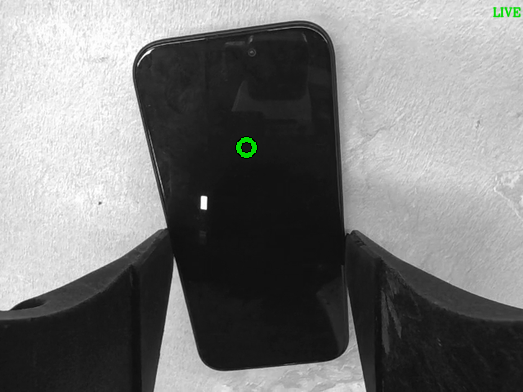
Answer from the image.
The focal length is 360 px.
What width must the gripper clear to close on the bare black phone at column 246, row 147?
7 cm
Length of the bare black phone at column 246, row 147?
14 cm
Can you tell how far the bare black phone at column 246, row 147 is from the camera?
13 cm
